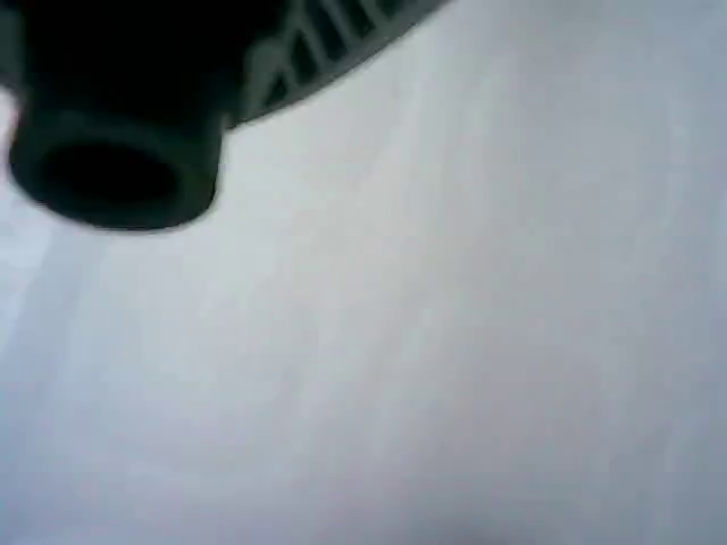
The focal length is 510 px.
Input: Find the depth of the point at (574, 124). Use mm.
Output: Close to 260 millimetres.
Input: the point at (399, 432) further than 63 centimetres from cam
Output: No.
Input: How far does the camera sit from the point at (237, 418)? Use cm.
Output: 26.9 centimetres or so.
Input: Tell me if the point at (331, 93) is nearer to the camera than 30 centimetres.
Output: Yes.
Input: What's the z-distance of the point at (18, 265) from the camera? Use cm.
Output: Somewhere near 25.8 centimetres.
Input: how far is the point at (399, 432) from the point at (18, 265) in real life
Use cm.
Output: Just about 21.2 centimetres.
